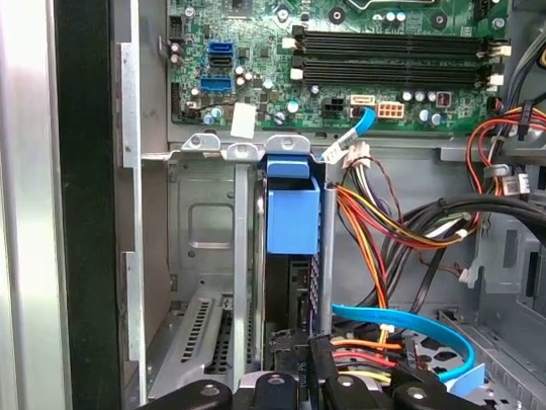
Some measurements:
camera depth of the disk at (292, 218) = 167 mm
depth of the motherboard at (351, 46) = 292 mm
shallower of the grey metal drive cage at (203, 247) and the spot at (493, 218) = the spot at (493, 218)
